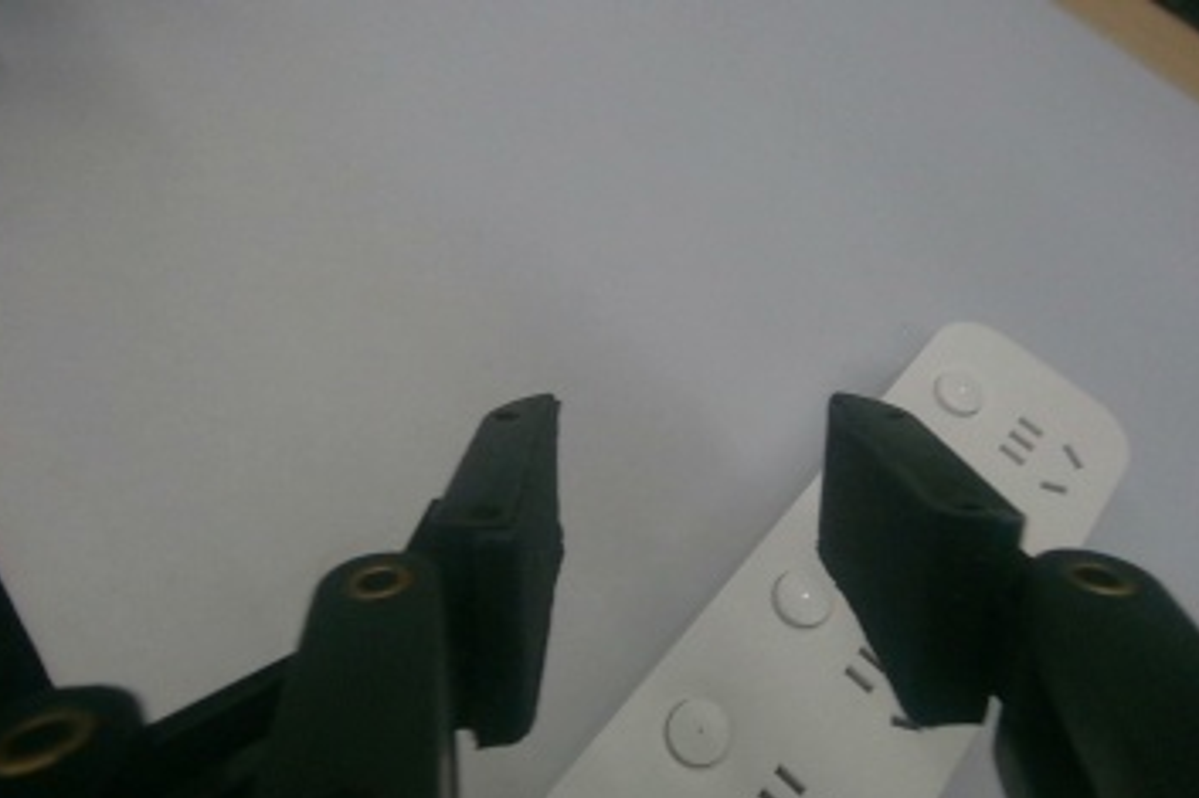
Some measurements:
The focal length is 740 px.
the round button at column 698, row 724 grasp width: 0.014 m
